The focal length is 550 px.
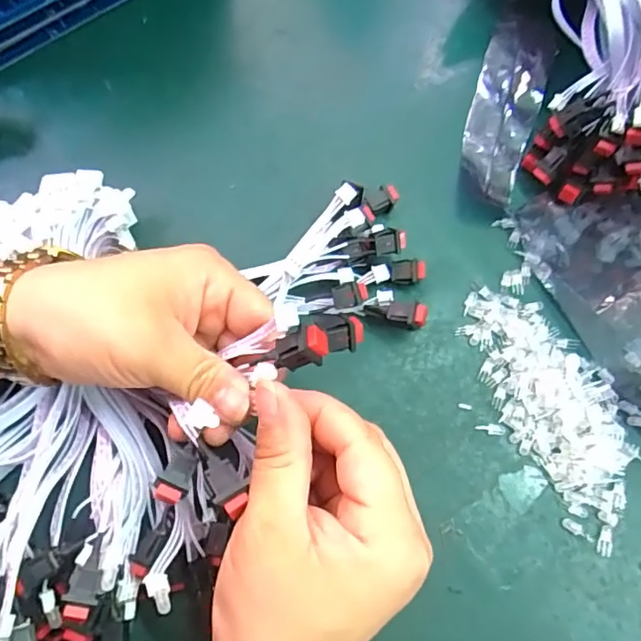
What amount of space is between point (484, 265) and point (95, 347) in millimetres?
223

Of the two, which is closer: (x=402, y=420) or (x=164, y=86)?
(x=402, y=420)

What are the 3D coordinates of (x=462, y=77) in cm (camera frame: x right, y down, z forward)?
(9.4, -16.1, 36.3)

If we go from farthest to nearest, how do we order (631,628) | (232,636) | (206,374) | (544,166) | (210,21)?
(210,21), (544,166), (631,628), (206,374), (232,636)

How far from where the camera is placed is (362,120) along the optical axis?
1.147 feet

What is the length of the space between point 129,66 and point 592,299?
0.324 m

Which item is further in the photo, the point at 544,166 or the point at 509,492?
the point at 544,166

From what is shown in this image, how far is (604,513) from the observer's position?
28.8cm

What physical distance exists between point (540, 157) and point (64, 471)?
0.314 m

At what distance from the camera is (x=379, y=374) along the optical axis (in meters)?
0.309

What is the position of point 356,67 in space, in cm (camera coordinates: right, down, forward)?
(2.3, -16.4, 35.5)

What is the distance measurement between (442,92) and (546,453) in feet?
0.765

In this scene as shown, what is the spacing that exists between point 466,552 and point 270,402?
0.499ft

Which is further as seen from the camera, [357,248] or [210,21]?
[210,21]

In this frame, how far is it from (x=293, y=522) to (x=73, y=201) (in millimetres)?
206

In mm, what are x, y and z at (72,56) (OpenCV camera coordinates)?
(-163, -174, 361)

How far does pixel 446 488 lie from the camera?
29.3 cm

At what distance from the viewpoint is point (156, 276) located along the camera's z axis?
22.3cm

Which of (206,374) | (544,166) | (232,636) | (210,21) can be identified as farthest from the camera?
(210,21)

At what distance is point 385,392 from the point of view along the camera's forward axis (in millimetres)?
307

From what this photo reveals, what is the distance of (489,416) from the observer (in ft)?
0.986

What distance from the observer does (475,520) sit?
288 mm

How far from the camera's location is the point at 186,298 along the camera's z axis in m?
0.225
